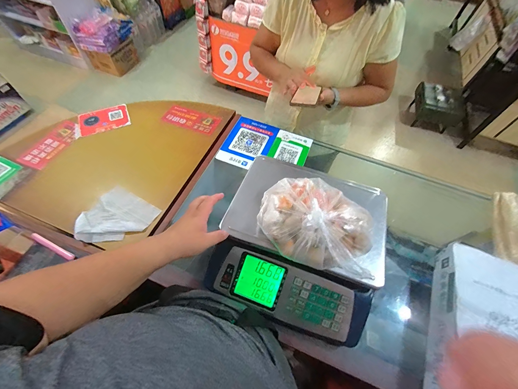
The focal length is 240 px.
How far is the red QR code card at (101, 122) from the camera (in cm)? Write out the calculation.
Endpoints: (78, 126), (128, 114)
Physical size ≈ 18.3 cm
Apparent size = sqrt((128 - 78)^2 + (126 - 114)^2) = 51 px
Distance from the camera = focal length * physical size / apparent size = 240 * 18.3 / 51 = 86.1 cm
